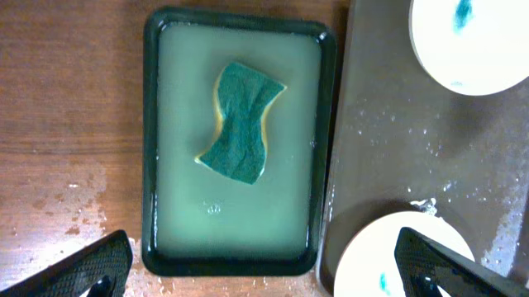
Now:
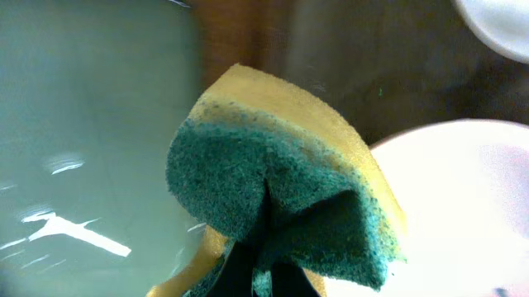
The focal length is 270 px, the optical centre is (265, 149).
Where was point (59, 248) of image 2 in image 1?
[226, 190]
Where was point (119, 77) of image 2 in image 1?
[295, 89]
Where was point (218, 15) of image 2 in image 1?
[345, 66]
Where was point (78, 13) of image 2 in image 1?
[285, 58]
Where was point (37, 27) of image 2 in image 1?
[265, 62]
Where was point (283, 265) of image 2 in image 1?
on the gripper
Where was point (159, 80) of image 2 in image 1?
[313, 92]
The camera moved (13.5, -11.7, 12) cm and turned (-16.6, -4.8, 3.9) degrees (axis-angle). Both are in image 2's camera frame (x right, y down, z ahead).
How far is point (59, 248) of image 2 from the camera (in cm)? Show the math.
Same point in image 1: (226, 190)
Lens distortion: small
With the camera's turn undone = (226, 190) rotated by (16.6, 4.8, -3.9) degrees = (249, 113)
Parallax in x = 249 - 59 = 190 px
Pixels from centre = 249 - 265 = -16 px
Depth = (focal length · move right - pixels from centre · move ahead) / parallax = (270 · 13.5 - (-16) · 12) / 190 = (3645 - (-192)) / 190 = 3837 / 190 = 20.2 cm
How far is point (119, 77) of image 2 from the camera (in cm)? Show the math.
Same point in image 1: (295, 89)
Lens distortion: small
With the camera's turn undone = (295, 89) rotated by (16.6, 4.8, -3.9) degrees = (316, -6)
Parallax in x = 316 - 119 = 197 px
Pixels from centre = 316 - 265 = 51 px
Depth = (focal length · move right - pixels from centre · move ahead) / parallax = (270 · 13.5 - 51 · 12) / 197 = (3645 - 612) / 197 = 3033 / 197 = 15.4 cm
